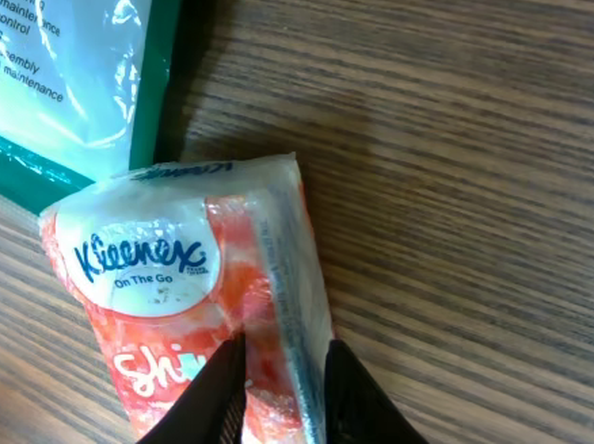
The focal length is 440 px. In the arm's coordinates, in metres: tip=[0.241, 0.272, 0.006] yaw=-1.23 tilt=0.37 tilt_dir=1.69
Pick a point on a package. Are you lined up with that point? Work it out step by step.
Package: pixel (12, 45)
Going straight down, the gripper lands at: (283, 360)
Offset right in the image ≈ -0.066 m
Offset up in the image ≈ 0.064 m
Image right, in the arm's axes = (cos(yaw), sin(yaw)) = (cos(-1.23), sin(-1.23)) = (0.334, -0.942)
Image up, in the arm's axes = (-sin(yaw), cos(yaw)) = (0.942, 0.334)
Move = offset right · image right + offset up · image up = -0.066 · (0.334, -0.942) + 0.064 · (0.942, 0.334) = (0.038, 0.084) m
Target = tip + move = (0.241, 0.272) + (0.038, 0.084) = (0.279, 0.356) m
Length of the move = √(0.038² + 0.084²) = 0.092 m
Lined up (within 0.02 m)? 0.092 ≥ 0.02, so no
